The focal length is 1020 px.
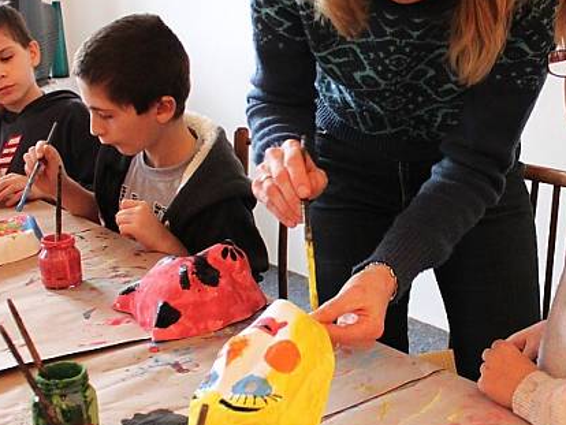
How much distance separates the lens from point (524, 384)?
1.16 metres

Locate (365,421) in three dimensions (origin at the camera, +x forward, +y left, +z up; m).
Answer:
(1.17, -0.10, -0.24)

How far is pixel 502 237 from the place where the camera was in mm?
1636

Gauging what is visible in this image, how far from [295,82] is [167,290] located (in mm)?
394

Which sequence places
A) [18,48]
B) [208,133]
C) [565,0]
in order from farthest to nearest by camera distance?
[18,48] → [208,133] → [565,0]

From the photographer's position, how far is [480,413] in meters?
1.17

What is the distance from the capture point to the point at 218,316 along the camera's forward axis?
145 cm

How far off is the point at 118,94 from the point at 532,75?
828mm

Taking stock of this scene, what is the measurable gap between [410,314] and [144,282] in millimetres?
2087

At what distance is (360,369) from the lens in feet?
4.29

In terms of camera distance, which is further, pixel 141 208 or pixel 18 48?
pixel 18 48

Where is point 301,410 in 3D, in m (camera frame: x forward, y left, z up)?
(1.10, -0.02, -0.21)

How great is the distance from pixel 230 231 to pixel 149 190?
269 millimetres

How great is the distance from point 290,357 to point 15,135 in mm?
1556

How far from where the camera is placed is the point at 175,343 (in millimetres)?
1420

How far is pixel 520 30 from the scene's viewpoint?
55.5 inches

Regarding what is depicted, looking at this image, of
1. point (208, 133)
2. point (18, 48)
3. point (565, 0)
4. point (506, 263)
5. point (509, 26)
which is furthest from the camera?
point (18, 48)

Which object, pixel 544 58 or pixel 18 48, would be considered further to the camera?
pixel 18 48

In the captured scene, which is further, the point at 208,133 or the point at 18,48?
the point at 18,48

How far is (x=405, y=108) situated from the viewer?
5.14 feet

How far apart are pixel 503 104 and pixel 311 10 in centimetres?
31

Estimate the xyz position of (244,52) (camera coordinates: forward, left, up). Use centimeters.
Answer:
(397, 15, 62)

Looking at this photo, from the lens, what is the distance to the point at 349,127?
1.66 meters
